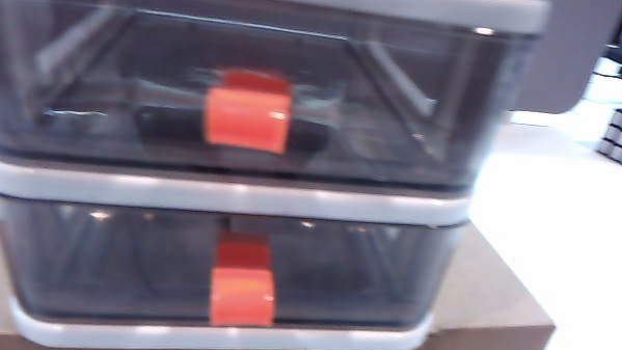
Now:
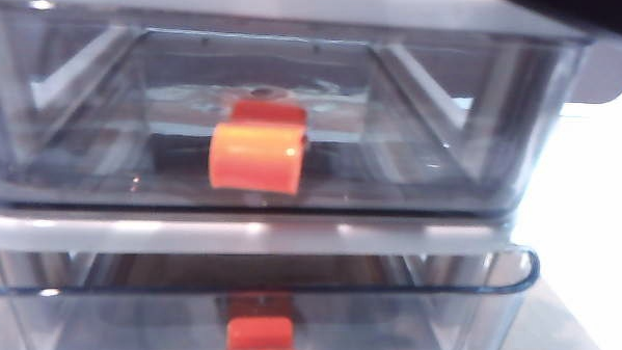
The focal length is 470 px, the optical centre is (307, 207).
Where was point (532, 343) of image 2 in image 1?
[492, 309]
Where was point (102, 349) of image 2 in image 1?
[107, 294]
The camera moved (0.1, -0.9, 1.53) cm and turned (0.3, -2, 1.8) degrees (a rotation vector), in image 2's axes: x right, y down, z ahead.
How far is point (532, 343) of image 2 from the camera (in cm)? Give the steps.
Match in image 1: (492, 309)
Lens distortion: small
With the camera's turn undone = (492, 309) rotated by (-0.3, 2, -1.8) degrees = (515, 307)
Shift in y = 307 - 343 = -36 px
Pixels from centre = 307 - 207 = 100 px
Depth = (focal length * move down - pixels from centre * move ahead) / shift = (470 * (-0.9) - 100 * 1.53) / (-36) = (-423 - 153) / (-36) = -576 / (-36) = 16.0 cm
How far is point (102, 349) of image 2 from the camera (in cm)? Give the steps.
Match in image 1: (107, 294)
Lens distortion: small
With the camera's turn undone = (107, 294) rotated by (-0.3, 2, -1.8) degrees = (129, 301)
Shift in y = 301 - 349 = -48 px
Pixels from centre = 301 - 207 = 94 px
Depth = (focal length * move down - pixels from centre * move ahead) / shift = (470 * (-0.9) - 94 * 1.53) / (-48) = (-423 - 143.82) / (-48) = -566.82 / (-48) = 11.8 cm
